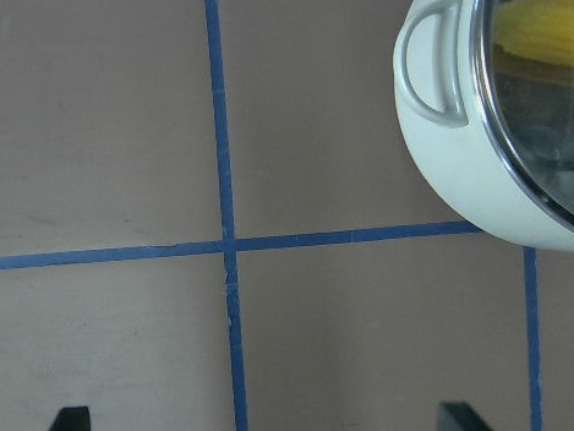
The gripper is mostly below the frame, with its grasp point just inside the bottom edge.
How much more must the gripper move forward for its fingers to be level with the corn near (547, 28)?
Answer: About 21 centimetres
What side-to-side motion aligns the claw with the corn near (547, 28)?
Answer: 20 centimetres right
